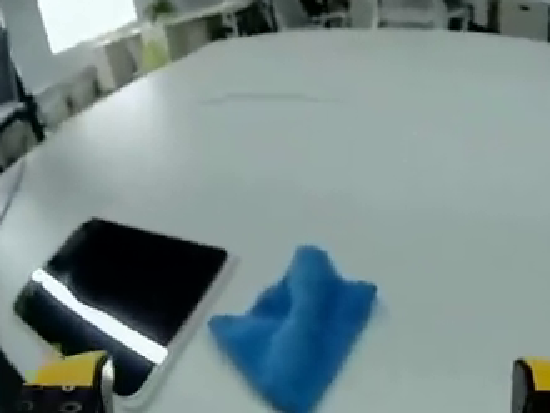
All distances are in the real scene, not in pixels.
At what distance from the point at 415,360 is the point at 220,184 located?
289 millimetres

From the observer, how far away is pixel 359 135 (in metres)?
0.438

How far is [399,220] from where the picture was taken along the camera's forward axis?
0.982ft

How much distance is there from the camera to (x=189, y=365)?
228 millimetres

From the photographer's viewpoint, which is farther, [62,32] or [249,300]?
[62,32]

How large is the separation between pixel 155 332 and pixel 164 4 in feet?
15.858

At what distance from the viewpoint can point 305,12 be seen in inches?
97.42

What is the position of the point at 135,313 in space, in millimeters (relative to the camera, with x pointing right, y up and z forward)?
(-118, -90, 271)

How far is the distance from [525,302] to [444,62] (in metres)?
0.596

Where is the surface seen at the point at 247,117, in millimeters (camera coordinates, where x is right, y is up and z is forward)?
(-45, 144, 555)

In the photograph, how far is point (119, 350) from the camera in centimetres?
24.2

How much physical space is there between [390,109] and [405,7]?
175.9 centimetres

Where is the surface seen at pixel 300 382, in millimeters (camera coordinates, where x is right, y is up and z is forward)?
(14, -104, 189)

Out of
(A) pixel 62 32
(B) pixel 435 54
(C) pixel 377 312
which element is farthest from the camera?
(A) pixel 62 32

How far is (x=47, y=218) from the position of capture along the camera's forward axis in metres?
0.444

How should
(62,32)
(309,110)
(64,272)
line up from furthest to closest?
(62,32) > (309,110) > (64,272)

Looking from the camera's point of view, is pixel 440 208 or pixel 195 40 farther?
pixel 195 40

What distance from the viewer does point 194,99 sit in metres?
0.711

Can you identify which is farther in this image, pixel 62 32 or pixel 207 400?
pixel 62 32

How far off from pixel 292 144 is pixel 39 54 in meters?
4.756

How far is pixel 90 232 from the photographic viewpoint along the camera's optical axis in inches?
15.01

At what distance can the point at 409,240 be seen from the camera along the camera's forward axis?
0.912ft

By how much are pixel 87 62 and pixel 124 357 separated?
5065 mm
